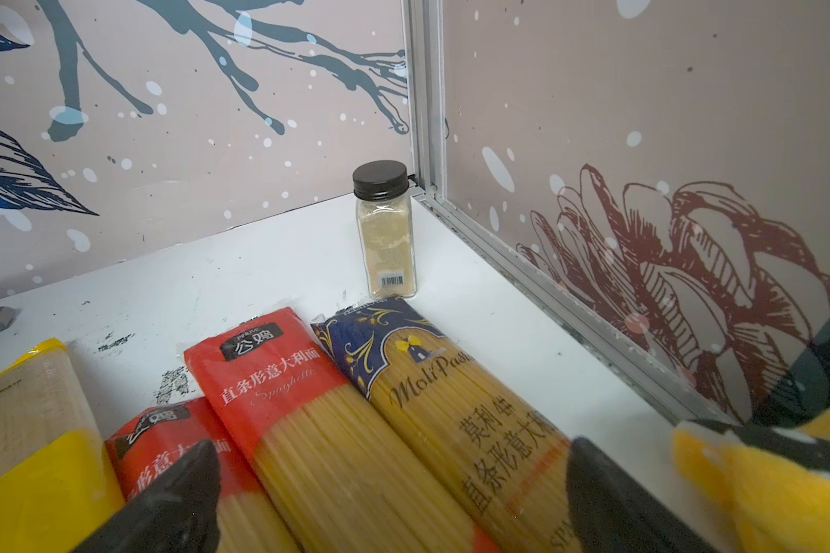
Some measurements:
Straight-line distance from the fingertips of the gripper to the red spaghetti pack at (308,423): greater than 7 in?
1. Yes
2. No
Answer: 2. No
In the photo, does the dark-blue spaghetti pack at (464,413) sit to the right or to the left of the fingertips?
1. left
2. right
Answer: 2. right
